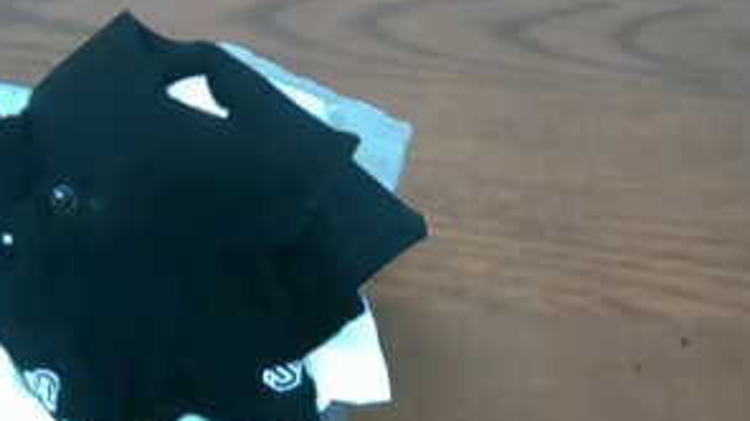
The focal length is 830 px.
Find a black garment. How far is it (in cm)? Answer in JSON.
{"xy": [158, 237], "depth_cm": 37.1}
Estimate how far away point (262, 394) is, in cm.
37.6
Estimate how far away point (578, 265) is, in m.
0.544
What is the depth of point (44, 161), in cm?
38.6
